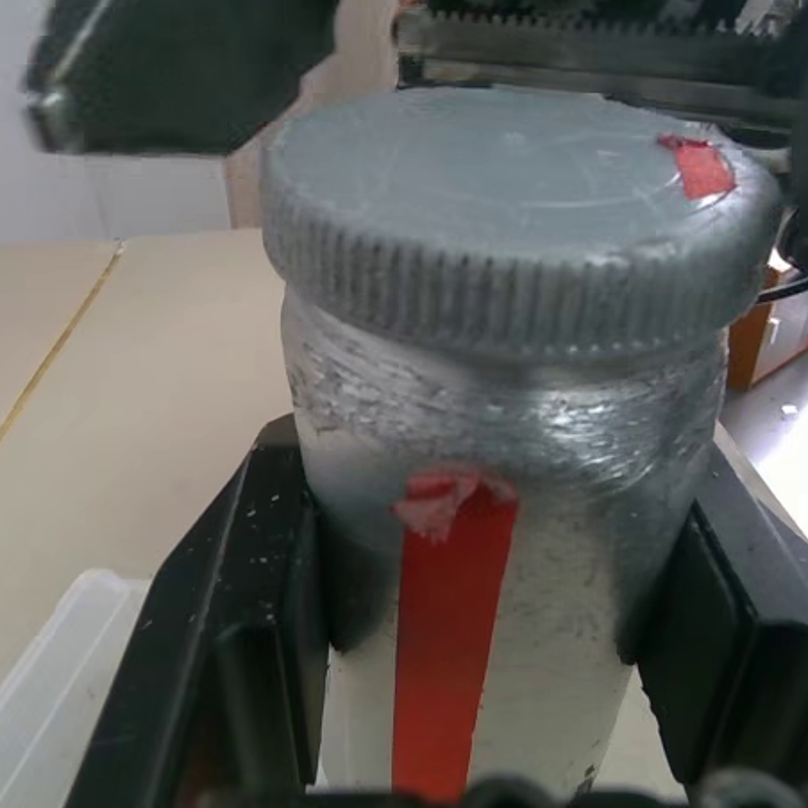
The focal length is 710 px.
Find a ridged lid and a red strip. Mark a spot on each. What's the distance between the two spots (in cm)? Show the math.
Ridged lid: at (499, 222), depth ≈ 5.3 cm
Red strip: at (460, 513), depth ≈ 5.9 cm
Difference across the image ≈ 2.3 cm
Depth difference = 5.9 - 5.3 = 0.6 cm
Straight-line distance = √(difference across the image² + depth difference²) = √(2.3² + 0.6²) = 2.4 cm
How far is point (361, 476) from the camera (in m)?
0.062
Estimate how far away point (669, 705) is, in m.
0.073
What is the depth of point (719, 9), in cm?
9.3
